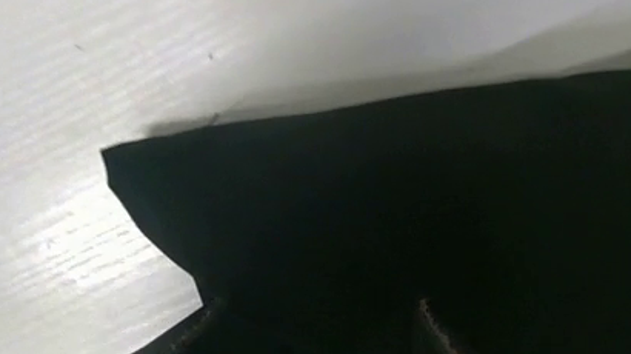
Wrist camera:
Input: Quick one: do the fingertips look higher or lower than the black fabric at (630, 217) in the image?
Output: lower
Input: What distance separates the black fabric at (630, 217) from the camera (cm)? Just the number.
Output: 18
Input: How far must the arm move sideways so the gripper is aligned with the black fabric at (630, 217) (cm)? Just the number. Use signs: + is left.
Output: -9
